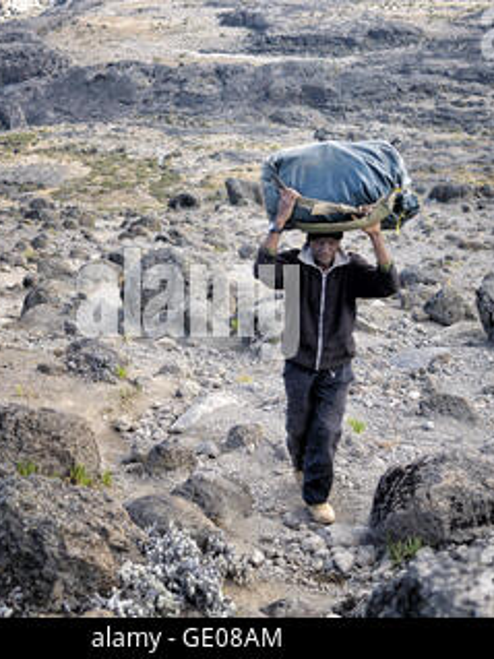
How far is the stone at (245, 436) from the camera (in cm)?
581.1
